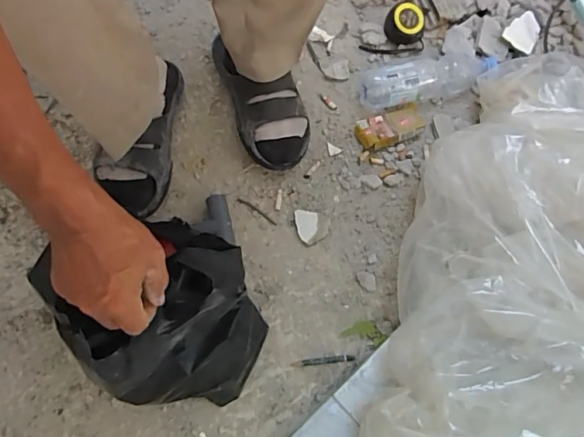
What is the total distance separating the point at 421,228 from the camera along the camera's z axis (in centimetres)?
62.5

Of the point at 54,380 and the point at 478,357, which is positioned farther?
the point at 54,380

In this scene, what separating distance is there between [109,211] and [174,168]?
1.265ft

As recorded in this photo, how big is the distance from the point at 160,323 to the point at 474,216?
399mm

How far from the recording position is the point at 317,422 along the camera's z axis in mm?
602

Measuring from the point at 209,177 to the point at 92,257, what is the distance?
1.285ft

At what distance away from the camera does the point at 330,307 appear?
2.245 feet

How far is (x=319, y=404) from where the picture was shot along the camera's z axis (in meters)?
0.62

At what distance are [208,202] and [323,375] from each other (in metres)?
0.31

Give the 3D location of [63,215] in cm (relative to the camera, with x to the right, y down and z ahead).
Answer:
(-18.4, -0.2, 38.3)

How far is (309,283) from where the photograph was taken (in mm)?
697

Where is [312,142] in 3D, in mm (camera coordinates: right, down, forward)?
(34, -126, 799)

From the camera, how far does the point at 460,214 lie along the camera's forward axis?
1.982ft

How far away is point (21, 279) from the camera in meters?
0.69

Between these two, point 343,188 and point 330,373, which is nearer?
point 330,373

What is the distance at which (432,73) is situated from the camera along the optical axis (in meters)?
0.79

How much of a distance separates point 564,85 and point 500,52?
0.21m

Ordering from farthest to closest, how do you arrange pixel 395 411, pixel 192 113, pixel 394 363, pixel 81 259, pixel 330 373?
pixel 192 113 > pixel 330 373 > pixel 394 363 > pixel 395 411 > pixel 81 259

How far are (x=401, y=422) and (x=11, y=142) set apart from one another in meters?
0.45

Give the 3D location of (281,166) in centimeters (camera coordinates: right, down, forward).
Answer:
(-1.6, -7.9, 74.1)

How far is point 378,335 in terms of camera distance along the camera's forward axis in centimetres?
65.9

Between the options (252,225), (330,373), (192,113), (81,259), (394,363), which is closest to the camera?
(81,259)
